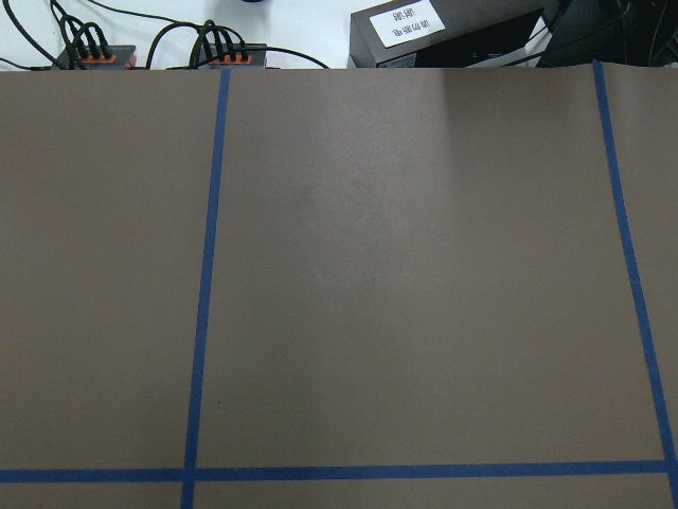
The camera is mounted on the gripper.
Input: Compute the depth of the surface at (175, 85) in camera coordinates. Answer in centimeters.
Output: 51.8 cm.
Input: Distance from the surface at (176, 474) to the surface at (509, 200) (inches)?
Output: 15.2 in.
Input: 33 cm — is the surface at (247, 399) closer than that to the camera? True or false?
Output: False.
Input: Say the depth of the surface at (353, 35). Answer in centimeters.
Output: 60.9 cm.
